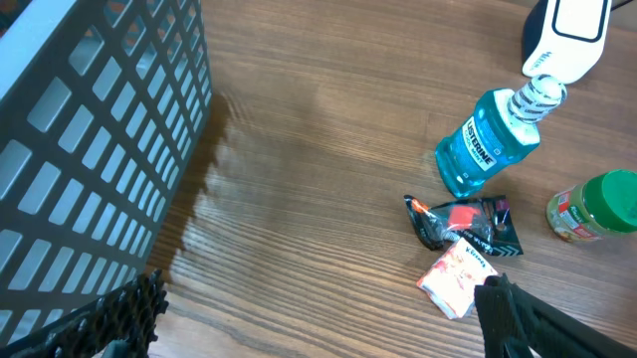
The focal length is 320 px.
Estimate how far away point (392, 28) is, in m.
0.524
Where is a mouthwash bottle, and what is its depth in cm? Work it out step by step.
Pixel: (492, 142)
Opposite edges: (475, 107), (525, 156)
Apparent size = √((525 - 475)² + (156 - 107)²) = 70 px
True size ≈ 6.7 cm
Distance = focal length × true size / apparent size = 320 × 6.7 / 70 = 30.6 cm
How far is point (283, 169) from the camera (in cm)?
41.1
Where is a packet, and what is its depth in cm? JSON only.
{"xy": [472, 219], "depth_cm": 37.7}
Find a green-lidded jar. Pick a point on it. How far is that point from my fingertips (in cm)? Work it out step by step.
Where the fingertips would meet: at (316, 294), depth ≈ 9.5 cm
Green-lidded jar: at (591, 210), depth ≈ 34.8 cm
Ahead = object depth - fingertip depth = 34.8 - 9.5 = 25.3 cm
Right of the fingertips ≈ 29.8 cm
Down from the fingertips ≈ -0.1 cm
Total distance = √(ahead² + right² + down²) = √(25.3² + 29.8² + (-0.1)²) = 39.1 cm
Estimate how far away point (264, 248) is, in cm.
37.1
